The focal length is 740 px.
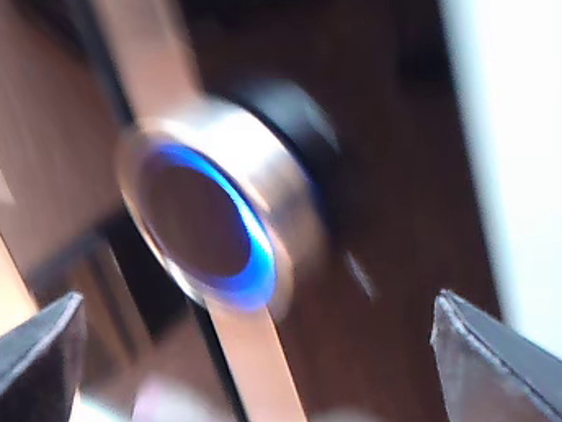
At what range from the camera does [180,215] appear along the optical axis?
0.557 ft

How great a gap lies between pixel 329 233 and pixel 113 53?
0.227 feet

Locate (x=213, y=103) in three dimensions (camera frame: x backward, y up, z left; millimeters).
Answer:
(-166, 24, 15)

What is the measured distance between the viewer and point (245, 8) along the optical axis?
0.147 metres

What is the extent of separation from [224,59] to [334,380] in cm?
8.9

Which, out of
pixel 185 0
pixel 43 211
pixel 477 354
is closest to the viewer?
pixel 477 354

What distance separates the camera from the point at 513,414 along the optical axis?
0.343 ft

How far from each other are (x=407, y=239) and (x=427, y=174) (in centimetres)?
1.8

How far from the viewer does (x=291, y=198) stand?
6.12 inches

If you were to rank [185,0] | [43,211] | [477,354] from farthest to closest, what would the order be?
1. [43,211]
2. [185,0]
3. [477,354]

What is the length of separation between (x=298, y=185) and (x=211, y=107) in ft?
0.092

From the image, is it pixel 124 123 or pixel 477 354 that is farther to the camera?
pixel 124 123

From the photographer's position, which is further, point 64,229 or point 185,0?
point 64,229

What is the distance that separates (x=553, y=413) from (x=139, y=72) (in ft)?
0.397

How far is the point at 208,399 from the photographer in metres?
0.249

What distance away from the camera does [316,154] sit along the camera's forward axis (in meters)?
0.156

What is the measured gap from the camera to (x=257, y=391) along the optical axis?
0.220 meters

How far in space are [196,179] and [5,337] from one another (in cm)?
6.0

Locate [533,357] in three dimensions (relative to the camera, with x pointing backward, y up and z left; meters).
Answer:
(-0.107, -0.020, -0.035)

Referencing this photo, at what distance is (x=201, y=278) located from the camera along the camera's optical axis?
178 millimetres

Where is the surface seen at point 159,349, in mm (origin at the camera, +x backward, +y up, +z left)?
(-254, -47, 41)

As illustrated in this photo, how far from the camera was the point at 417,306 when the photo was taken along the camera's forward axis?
0.165 meters

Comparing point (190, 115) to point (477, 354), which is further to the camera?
point (190, 115)
